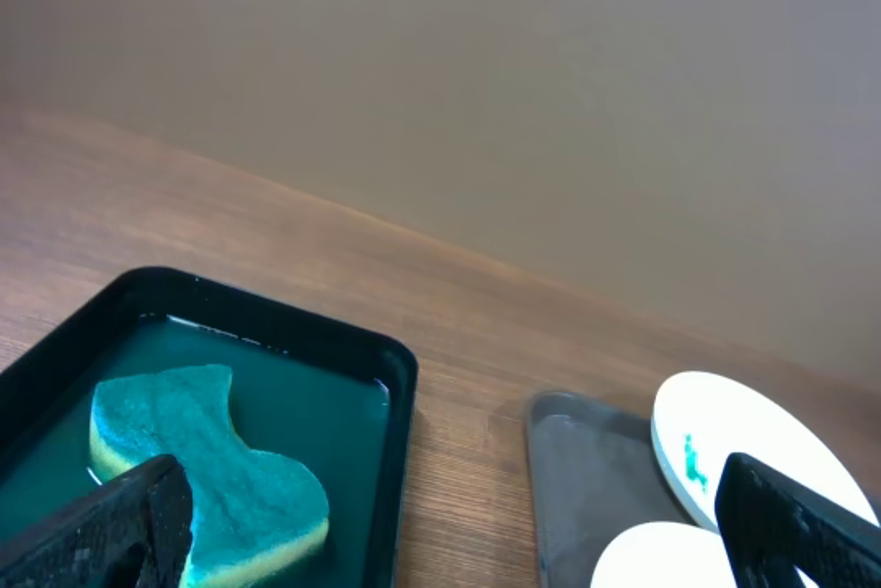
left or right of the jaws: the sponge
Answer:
left
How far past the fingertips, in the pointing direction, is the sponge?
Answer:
12.7 cm
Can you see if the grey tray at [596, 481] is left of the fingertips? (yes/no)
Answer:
no
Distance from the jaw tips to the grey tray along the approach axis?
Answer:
20.1 cm
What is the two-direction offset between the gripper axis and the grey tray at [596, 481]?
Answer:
9.8 cm to the right, 20.3 cm down
